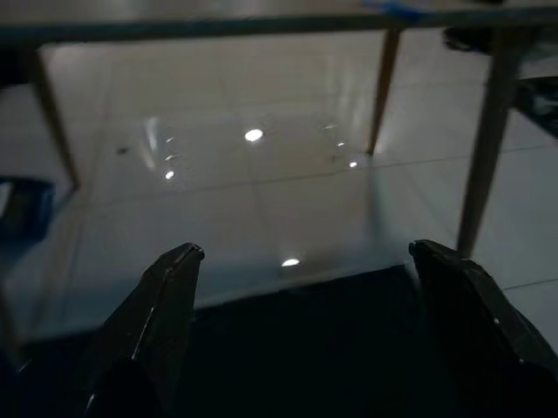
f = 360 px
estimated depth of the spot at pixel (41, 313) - 85.6 centimeters
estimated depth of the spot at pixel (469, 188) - 72.7 centimeters
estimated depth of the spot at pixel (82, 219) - 106.0 centimeters
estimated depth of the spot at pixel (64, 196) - 112.1 centimeters
